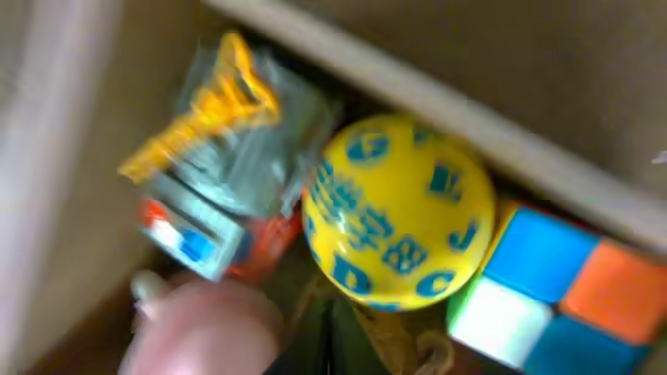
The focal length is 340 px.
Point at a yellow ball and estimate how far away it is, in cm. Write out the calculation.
Location: (399, 207)
Edges: (314, 175), (481, 259)
Span in the image = sqrt((481 - 314)^2 + (259 - 175)^2) = 187 px
Physical span ≈ 5.7 cm
Depth = focal length * physical span / span in the image = 340 * 5.7 / 187 = 10.4 cm
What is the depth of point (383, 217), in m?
0.098
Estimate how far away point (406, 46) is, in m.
0.152
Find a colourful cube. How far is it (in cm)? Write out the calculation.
Location: (543, 250)
Edges: (523, 293), (559, 219)
Span in the image = sqrt((559 - 523)^2 + (293 - 219)^2) = 82 px
Physical span ≈ 2.5 cm
Depth = focal length * physical span / span in the image = 340 * 2.5 / 82 = 10.4 cm
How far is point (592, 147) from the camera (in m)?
0.137
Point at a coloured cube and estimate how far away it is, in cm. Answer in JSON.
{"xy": [498, 319], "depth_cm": 10.7}
